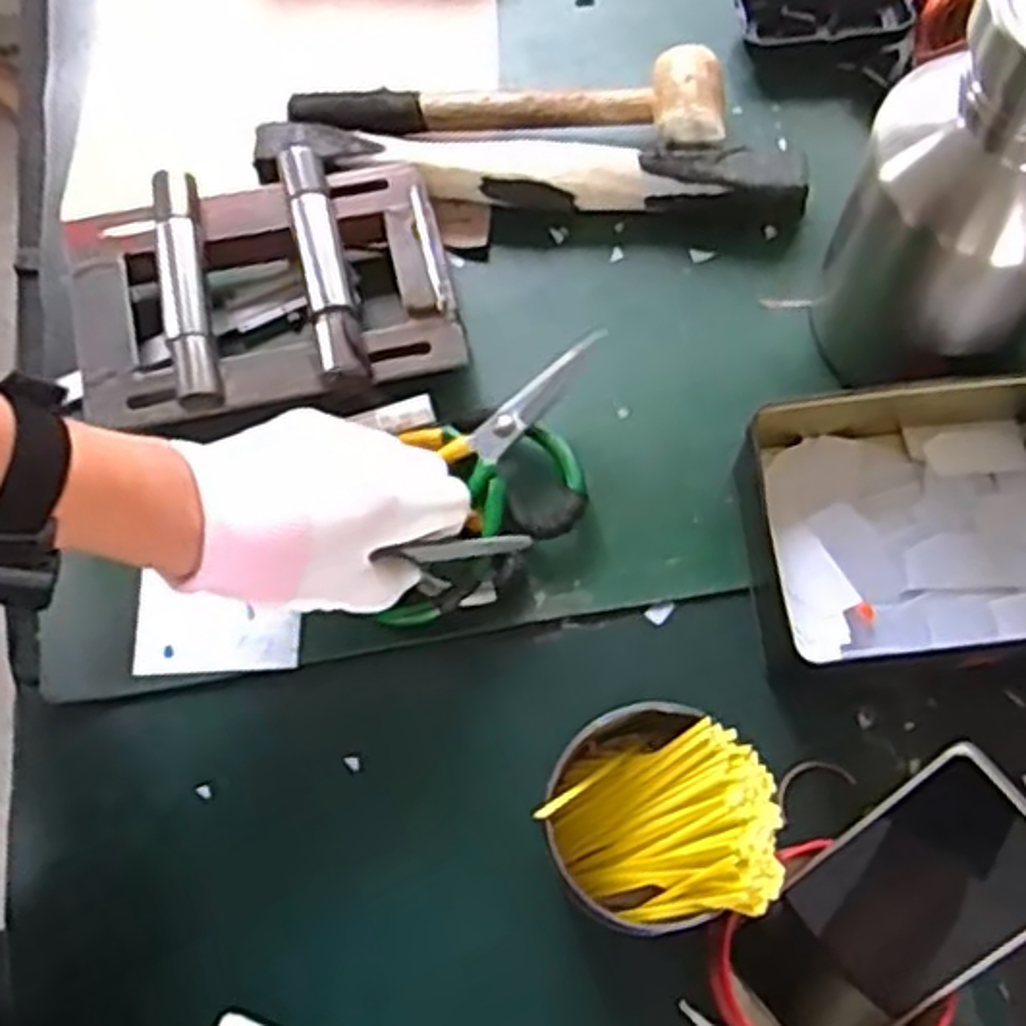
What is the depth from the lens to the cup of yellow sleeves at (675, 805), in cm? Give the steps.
Edges: (534, 819), (782, 819)
Real size parallel to the image plane ≈ 11.6 cm
Size in the image = 782 - 534 = 248 px
Focal length ≈ 1080 px
Distance from the camera = focal length × real size / size in the image = 1080 × 11.6 / 248 = 50.5 cm
